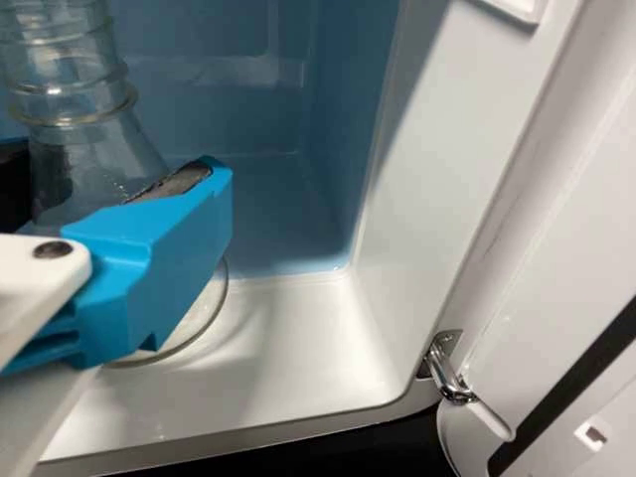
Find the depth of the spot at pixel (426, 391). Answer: Depth: 19.4 cm.
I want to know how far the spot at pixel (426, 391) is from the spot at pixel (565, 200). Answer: Approximately 11.3 cm.
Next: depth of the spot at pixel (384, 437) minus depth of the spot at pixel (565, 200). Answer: My estimate is 9.9 cm.
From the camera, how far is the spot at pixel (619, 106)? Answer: I'd say 9.8 cm.
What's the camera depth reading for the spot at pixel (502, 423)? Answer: 15.9 cm or so.
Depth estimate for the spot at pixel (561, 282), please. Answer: 12.2 cm from the camera.
